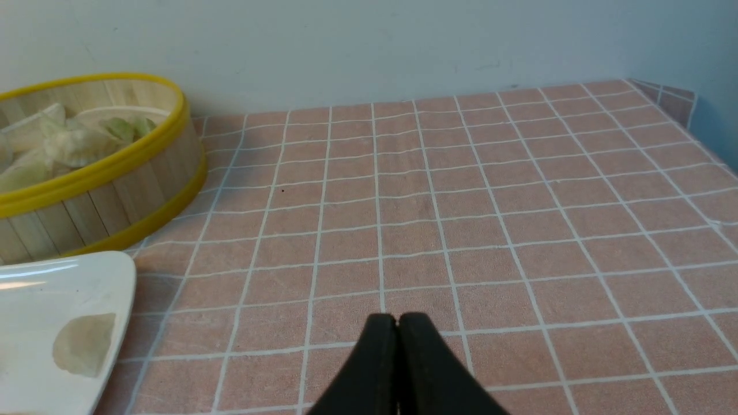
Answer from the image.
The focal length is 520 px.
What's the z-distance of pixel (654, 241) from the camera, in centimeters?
36.7cm

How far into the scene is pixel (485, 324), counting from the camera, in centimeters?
31.9cm

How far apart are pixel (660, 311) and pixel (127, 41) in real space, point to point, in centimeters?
56.4cm

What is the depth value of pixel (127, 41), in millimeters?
567mm

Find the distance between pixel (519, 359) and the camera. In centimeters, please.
29.5cm

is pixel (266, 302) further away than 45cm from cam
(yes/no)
no

